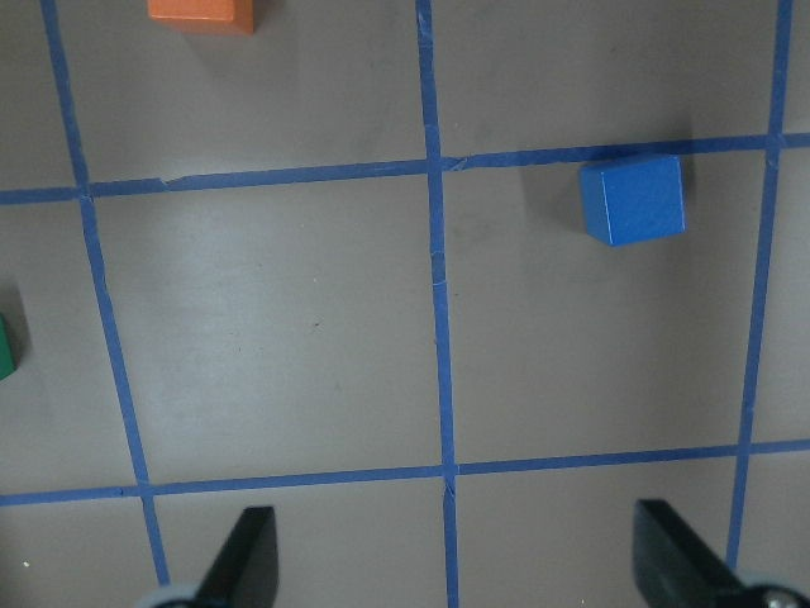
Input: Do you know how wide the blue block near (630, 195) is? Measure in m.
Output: Close to 0.062 m.
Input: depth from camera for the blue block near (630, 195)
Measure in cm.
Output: It's about 36.6 cm away.
